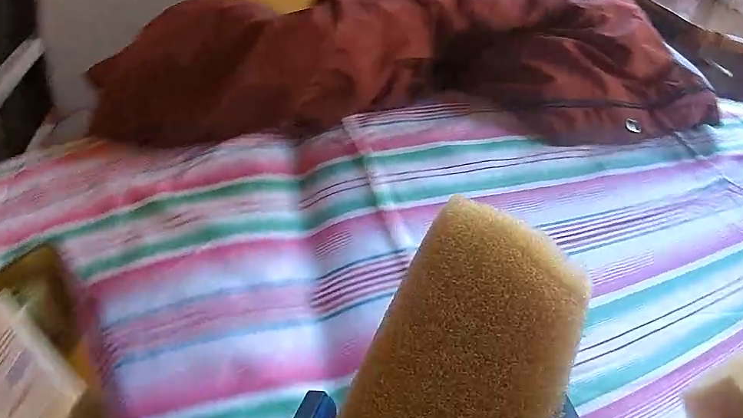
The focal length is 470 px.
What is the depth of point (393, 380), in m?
0.098
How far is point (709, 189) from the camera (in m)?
0.414
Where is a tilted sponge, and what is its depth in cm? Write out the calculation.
Position in the image: (457, 377)
Edges: (367, 349), (558, 415)
Size in the image = √((558 - 367)² + (415 - 349)²) = 202 px
Real size ≈ 4.4 cm
Depth = focal length · real size / size in the image = 470 · 4.4 / 202 = 10.2 cm
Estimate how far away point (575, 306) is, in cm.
10.4
